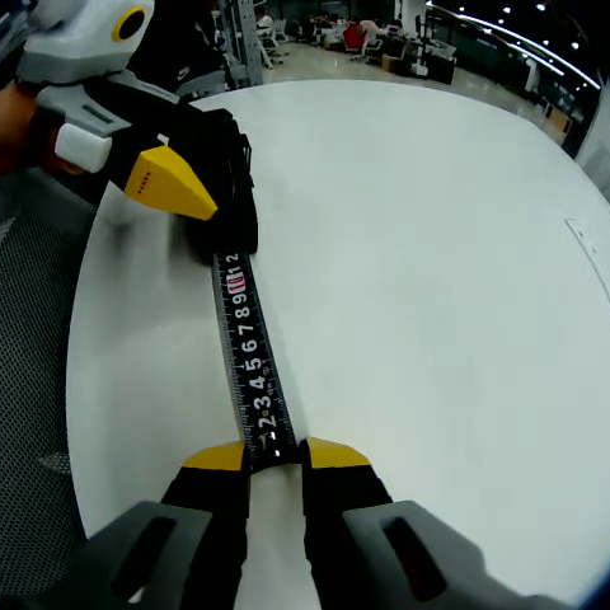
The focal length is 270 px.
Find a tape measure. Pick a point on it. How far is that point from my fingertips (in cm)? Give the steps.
Where the fingertips would meet: at (285, 437), depth ≈ 12.5 cm
Tape measure: at (257, 394), depth ≈ 12.5 cm
Ahead = object depth - fingertip depth = 12.5 - 12.5 = 0.0 cm
Right of the fingertips ≈ -1.4 cm
Down from the fingertips ≈ -2.3 cm
Total distance = √(ahead² + right² + down²) = √(0.0² + (-1.4)² + (-2.3)²) = 2.7 cm
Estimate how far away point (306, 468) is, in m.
0.088
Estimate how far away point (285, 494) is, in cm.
11.3
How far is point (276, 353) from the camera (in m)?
0.147
